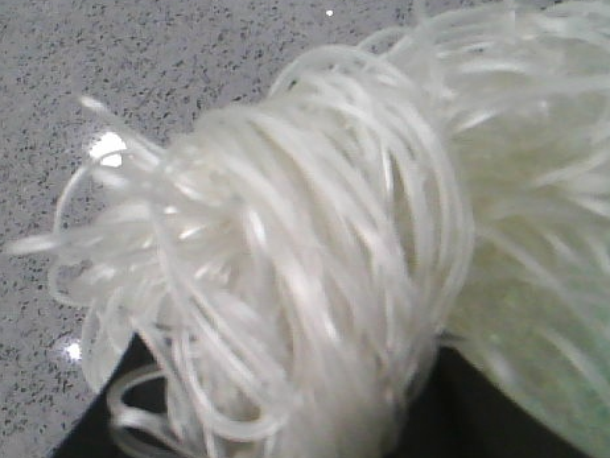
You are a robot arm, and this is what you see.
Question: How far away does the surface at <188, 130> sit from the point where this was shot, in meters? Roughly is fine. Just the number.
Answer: 0.31

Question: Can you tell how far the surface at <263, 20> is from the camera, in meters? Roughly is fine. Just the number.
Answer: 0.32

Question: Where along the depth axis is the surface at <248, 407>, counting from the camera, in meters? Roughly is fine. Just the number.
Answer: 0.09

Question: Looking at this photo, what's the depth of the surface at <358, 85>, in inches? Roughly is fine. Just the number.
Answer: 4

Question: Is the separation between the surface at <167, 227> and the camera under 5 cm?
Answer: no

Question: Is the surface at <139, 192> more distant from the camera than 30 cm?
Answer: no

